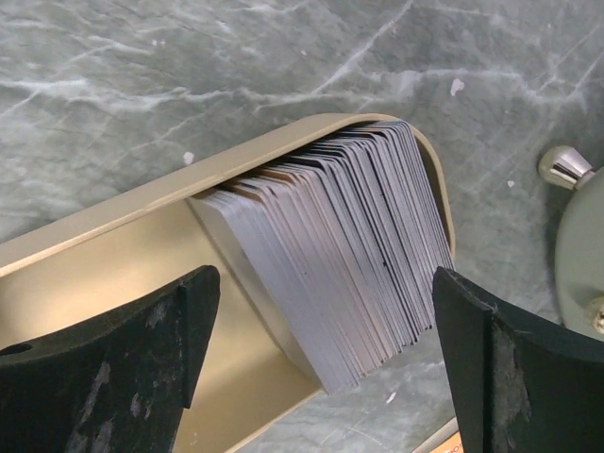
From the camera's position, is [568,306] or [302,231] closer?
[302,231]

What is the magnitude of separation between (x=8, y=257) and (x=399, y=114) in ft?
0.545

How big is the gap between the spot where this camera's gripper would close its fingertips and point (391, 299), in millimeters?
27

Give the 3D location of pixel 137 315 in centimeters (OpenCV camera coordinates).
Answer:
(-3.9, 2.1, 10.0)

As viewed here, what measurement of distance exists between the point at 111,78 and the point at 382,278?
0.121 metres

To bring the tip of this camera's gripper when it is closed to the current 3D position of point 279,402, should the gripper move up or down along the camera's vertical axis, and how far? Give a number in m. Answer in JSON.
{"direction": "down", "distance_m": 0.055}

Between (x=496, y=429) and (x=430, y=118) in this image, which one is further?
(x=430, y=118)

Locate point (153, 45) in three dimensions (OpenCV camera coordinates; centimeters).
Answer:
(-5.4, -6.6, 15.3)

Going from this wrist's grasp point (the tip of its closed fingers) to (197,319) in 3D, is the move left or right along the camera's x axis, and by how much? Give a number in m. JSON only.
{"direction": "left", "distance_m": 0.041}

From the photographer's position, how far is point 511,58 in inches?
8.67

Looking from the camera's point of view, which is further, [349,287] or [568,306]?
[568,306]

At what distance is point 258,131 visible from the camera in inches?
6.94

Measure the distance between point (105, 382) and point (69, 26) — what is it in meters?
0.121

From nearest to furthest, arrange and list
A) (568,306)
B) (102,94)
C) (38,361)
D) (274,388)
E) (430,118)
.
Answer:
(38,361)
(102,94)
(274,388)
(430,118)
(568,306)

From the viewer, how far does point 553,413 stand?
61mm

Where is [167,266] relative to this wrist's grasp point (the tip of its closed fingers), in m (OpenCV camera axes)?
(-0.063, -0.002, 0.024)

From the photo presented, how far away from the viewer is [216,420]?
174mm

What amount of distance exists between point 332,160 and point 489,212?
0.156 metres

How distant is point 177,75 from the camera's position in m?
0.159

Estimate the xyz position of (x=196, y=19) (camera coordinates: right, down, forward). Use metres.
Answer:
(-0.039, -0.078, 0.156)

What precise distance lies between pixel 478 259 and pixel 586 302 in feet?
0.244

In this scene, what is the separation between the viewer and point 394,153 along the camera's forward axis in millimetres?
138

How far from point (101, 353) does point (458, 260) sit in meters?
0.211

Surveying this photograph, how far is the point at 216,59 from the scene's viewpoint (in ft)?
0.534

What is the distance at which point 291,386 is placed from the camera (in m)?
0.176

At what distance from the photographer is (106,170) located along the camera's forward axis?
6.24 inches

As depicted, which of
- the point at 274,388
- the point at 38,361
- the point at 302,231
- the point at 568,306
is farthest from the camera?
the point at 568,306
